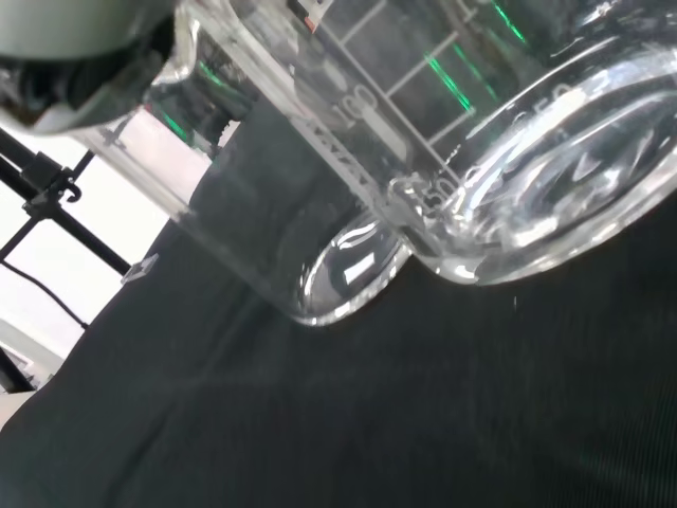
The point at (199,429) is 0.0 centimetres above the table.
